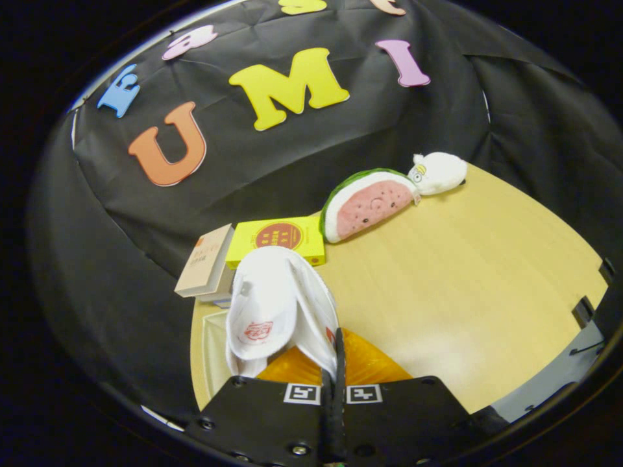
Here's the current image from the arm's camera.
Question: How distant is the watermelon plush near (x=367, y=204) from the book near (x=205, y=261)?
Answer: 19.5 inches

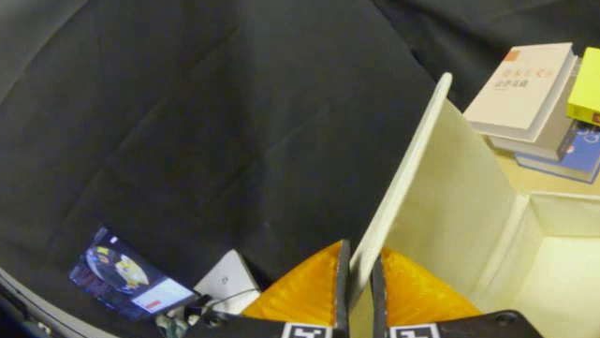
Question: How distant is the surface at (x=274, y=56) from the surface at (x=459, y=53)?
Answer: 21.4 inches

